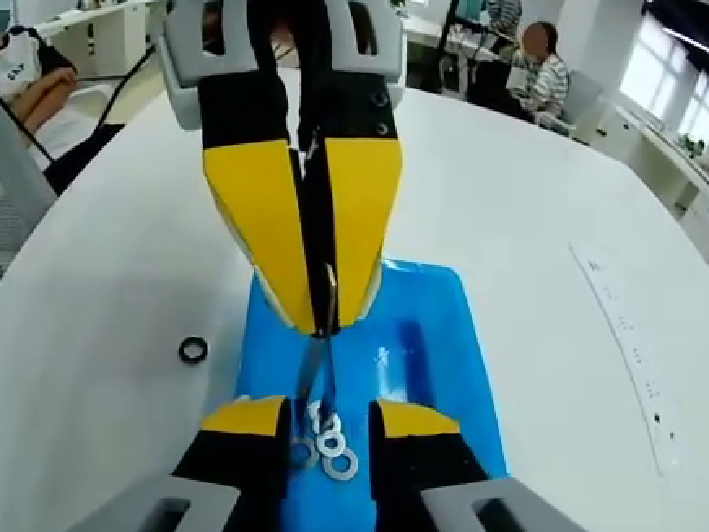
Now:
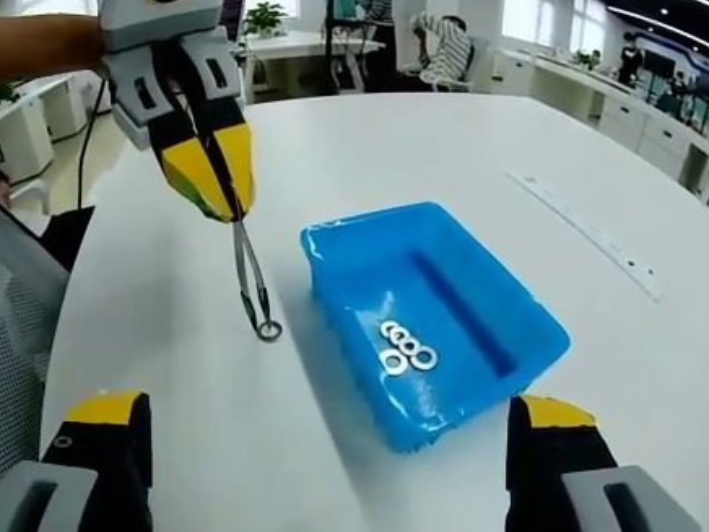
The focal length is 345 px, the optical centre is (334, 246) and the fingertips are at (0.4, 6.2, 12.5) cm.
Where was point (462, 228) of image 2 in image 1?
[470, 317]
